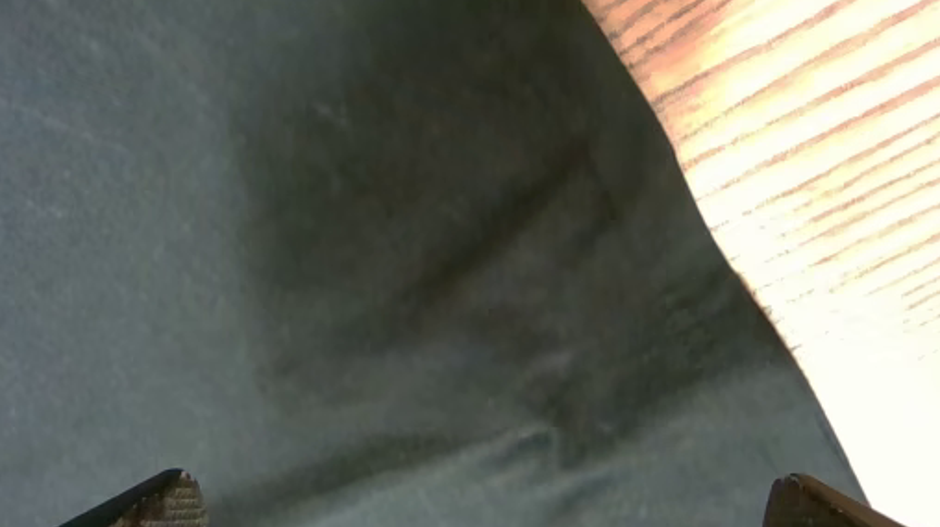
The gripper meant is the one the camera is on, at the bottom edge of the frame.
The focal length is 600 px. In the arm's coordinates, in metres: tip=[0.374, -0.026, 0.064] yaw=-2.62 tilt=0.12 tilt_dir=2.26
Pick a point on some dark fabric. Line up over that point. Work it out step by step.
Dark fabric: pixel (309, 261)
Spot straight below the gripper: (479, 278)
Gap right in the image ≈ -0.043 m
Gap up in the image ≈ 0.005 m
Image right, in the arm's axes = (cos(yaw), sin(yaw)) = (cos(-2.62), sin(-2.62)) = (-0.867, -0.498)
Image up, in the arm's axes = (-sin(yaw), cos(yaw)) = (0.498, -0.867)
Move = gap right × image right + gap up × image up = -0.043 × (-0.867, -0.498) + 0.005 × (0.498, -0.867) = (0.040, 0.017) m
New position = tip + move = (0.374, -0.026) + (0.040, 0.017) = (0.414, -0.009) m
Distance to move = √(0.040² + 0.017²) = 0.043 m
Lined up to begin with (within 0.02 m)? 0.043 ≥ 0.02, so no
